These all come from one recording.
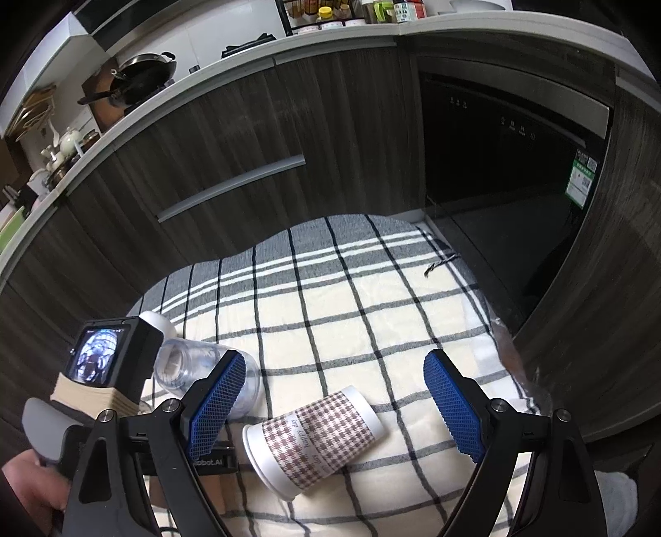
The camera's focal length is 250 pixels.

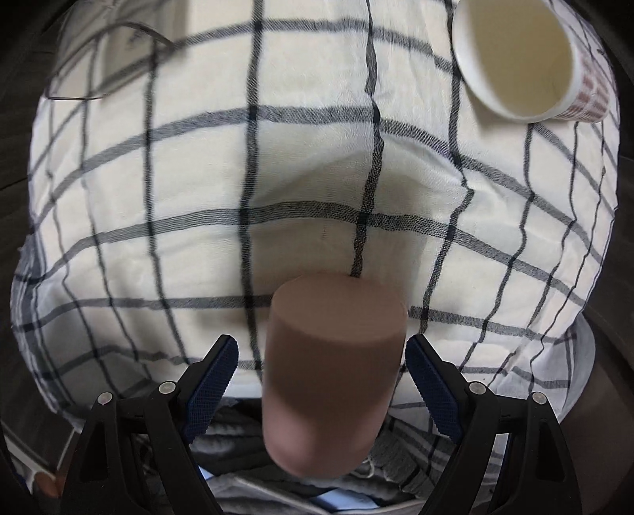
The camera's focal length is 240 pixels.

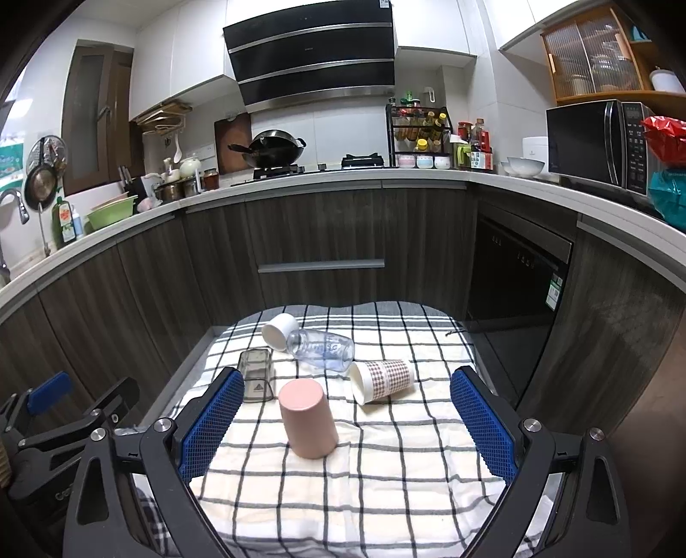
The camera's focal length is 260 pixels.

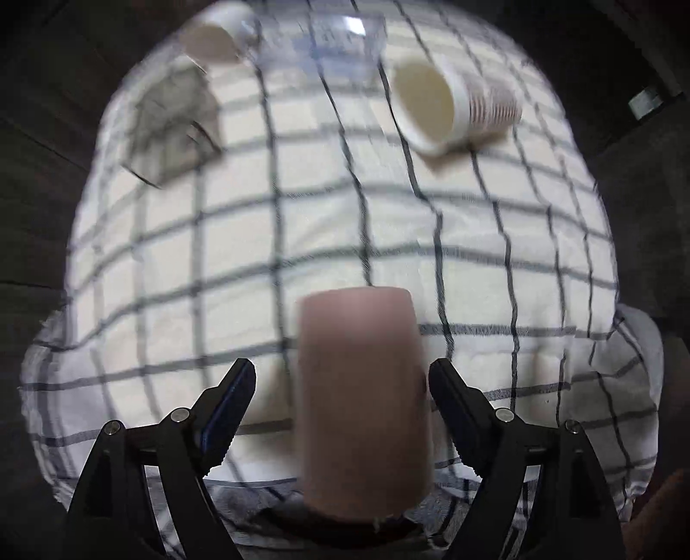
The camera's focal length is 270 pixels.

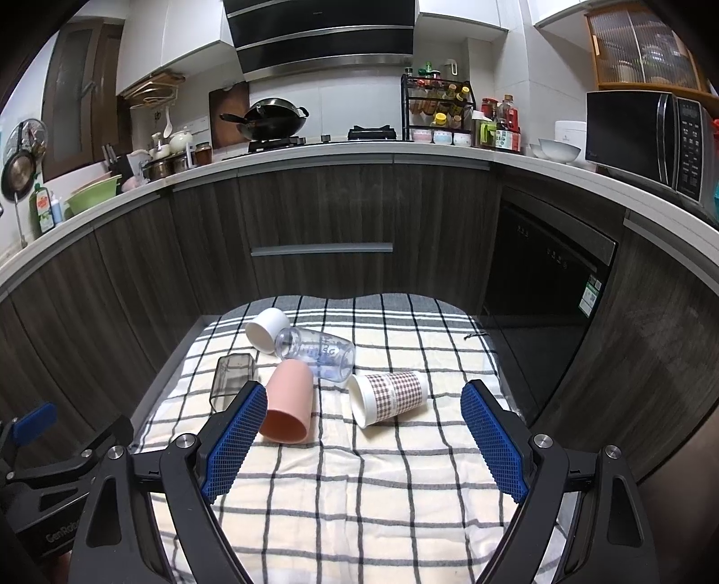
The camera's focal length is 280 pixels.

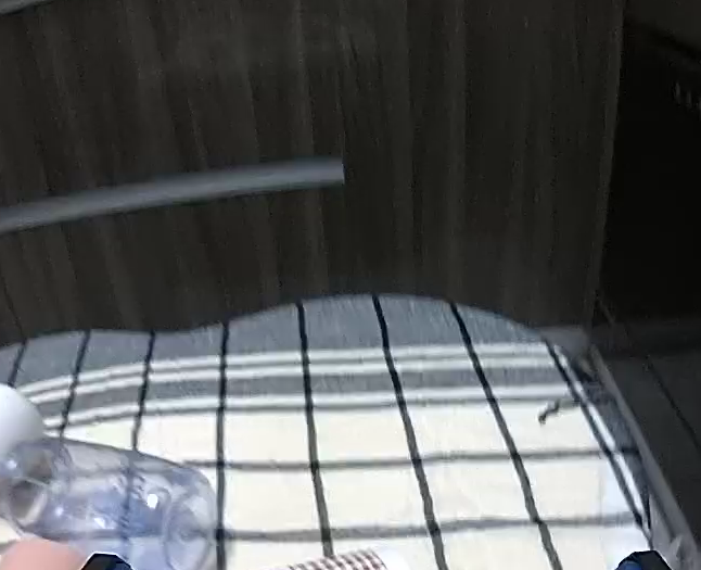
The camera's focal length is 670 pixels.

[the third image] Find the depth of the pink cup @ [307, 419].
about 29.5 centimetres
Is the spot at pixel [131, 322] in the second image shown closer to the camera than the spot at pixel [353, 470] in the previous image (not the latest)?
yes
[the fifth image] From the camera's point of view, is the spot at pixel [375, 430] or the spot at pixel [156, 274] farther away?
the spot at pixel [156, 274]
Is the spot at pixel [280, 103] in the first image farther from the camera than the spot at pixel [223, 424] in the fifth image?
yes
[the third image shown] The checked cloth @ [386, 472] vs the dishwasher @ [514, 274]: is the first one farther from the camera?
no
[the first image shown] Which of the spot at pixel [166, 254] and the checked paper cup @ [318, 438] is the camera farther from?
the spot at pixel [166, 254]
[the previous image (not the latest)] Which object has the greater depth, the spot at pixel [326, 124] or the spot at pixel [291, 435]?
the spot at pixel [326, 124]
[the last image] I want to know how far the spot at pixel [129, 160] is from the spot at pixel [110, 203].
about 7.8 centimetres
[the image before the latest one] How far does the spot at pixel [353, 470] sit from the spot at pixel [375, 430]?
about 6.8 centimetres
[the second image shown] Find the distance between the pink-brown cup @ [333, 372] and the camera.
about 8.7 centimetres
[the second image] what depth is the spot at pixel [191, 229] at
about 11.4 centimetres
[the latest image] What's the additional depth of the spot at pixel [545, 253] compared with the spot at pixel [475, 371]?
about 59.7 centimetres
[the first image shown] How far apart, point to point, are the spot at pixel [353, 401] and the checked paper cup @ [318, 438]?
about 3.7 centimetres
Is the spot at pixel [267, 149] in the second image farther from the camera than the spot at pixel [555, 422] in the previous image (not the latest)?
no
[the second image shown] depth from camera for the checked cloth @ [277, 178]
about 10.3 centimetres
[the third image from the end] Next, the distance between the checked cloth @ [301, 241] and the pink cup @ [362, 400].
about 10.7 centimetres
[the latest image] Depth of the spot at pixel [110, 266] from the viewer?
about 103.7 centimetres
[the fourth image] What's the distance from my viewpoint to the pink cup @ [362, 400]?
about 10.3 centimetres
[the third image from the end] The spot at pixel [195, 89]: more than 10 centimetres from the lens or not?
yes
